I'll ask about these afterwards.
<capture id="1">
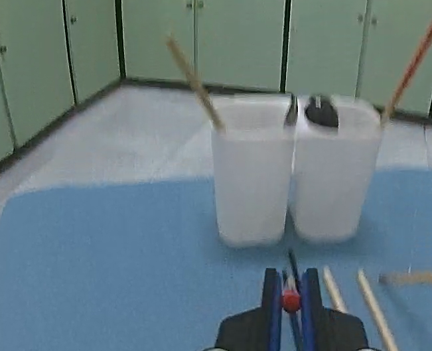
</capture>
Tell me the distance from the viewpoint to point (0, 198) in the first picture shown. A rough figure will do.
1.39 m
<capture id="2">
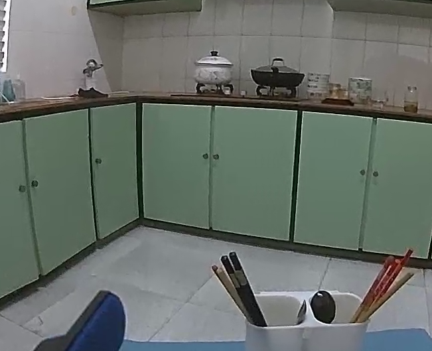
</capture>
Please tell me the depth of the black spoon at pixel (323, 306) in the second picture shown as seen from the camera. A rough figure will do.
0.49 m
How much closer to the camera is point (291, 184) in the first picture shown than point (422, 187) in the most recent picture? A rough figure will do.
1.40 m
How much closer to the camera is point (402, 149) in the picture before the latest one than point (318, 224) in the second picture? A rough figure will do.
0.46 m
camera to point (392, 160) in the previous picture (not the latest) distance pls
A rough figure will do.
1.52 m
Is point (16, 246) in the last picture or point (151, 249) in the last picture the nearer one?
Point (16, 246) in the last picture
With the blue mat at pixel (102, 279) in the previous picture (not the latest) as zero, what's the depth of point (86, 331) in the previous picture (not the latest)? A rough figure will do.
-0.05 m
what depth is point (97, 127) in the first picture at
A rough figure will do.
1.85 m
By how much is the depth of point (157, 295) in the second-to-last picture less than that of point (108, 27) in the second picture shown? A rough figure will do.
2.41 m
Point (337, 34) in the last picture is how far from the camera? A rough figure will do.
2.31 m
